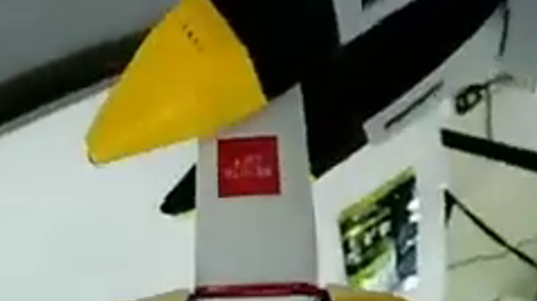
Can I get the width of the red label?
=> 1.5 centimetres
depth of the red label
A: 12.4 centimetres B: 6.8 centimetres
=> A
